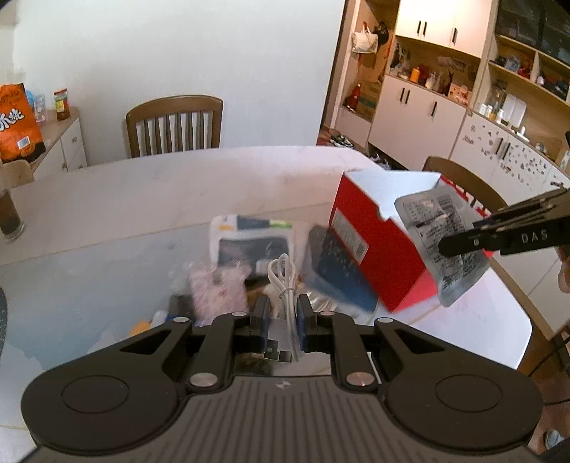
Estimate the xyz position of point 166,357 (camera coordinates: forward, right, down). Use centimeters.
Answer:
(6.6, -3.3, 3.5)

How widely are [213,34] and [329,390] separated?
1.308m

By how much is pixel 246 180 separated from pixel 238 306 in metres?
0.350

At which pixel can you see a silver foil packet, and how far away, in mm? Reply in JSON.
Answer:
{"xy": [432, 217], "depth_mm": 212}

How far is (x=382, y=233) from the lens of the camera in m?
0.348

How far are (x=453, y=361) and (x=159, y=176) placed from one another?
0.600m

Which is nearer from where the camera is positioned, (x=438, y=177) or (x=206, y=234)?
(x=206, y=234)

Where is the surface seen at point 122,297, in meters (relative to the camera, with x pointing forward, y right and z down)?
(0.302, -0.213, 0.082)

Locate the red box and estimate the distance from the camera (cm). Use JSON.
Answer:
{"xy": [370, 246], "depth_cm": 37.6}

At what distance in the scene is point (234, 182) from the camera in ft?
1.810

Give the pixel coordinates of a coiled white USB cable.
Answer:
(284, 276)

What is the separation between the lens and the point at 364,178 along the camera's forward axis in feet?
1.438

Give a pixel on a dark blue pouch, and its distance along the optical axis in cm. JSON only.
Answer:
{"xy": [334, 274], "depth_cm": 39.4}

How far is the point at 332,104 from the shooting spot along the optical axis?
3000 millimetres

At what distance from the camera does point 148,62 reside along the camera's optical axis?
0.870 m

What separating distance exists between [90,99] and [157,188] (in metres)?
0.864

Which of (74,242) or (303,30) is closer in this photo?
(74,242)

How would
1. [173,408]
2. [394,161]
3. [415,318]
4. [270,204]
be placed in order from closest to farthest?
[173,408] → [415,318] → [270,204] → [394,161]

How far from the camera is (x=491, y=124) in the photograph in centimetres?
139.2

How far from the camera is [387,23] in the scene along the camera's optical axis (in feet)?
7.089

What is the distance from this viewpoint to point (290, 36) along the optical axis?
1.043 metres
